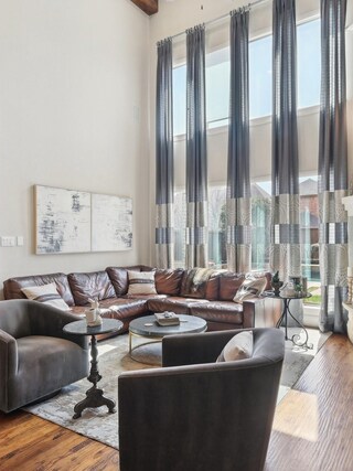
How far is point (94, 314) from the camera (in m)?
2.621
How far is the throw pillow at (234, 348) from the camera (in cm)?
179.5
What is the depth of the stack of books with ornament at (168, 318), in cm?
325.8
